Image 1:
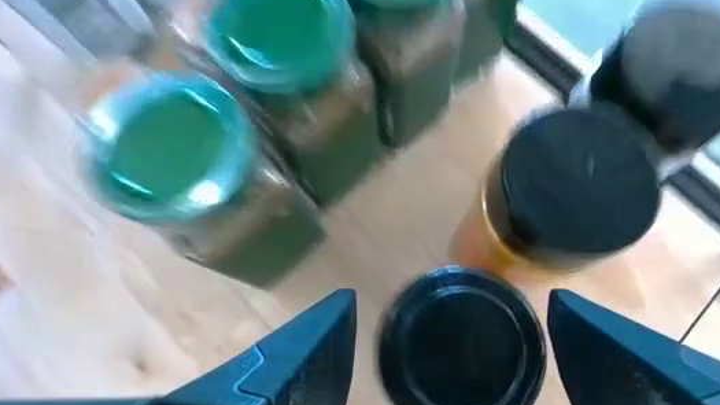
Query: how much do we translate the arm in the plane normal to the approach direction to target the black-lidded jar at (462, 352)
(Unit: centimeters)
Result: Right by 0.2 centimetres, down by 1.2 centimetres
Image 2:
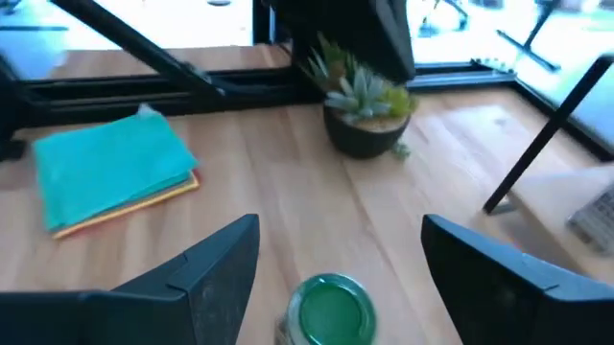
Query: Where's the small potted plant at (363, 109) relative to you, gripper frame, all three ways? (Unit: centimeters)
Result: Right by 4.3 centimetres, up by 0.3 centimetres, forward by 23.7 centimetres
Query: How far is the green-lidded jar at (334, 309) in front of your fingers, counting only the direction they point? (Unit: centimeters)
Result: 2.4 centimetres
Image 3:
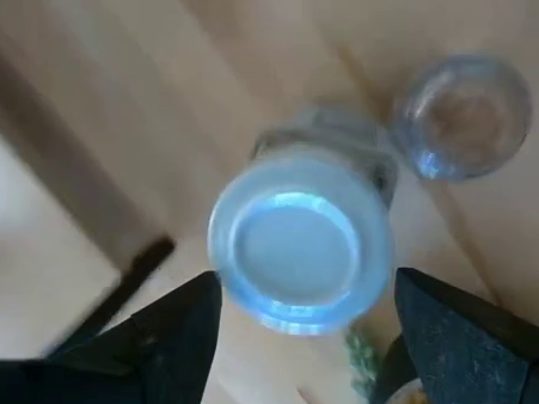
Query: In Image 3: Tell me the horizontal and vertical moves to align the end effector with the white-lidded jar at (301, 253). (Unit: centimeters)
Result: Left by 0.4 centimetres, up by 1.4 centimetres
